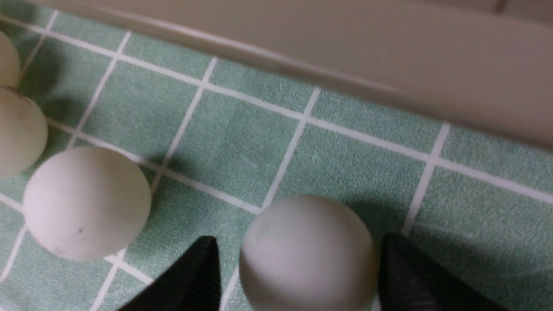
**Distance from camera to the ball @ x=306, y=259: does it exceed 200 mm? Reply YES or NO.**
NO

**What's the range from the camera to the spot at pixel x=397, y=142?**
140 mm

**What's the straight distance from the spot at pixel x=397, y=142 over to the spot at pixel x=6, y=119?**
148 mm

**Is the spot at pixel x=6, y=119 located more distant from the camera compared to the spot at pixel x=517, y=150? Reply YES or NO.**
YES

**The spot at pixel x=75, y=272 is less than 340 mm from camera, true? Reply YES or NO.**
YES

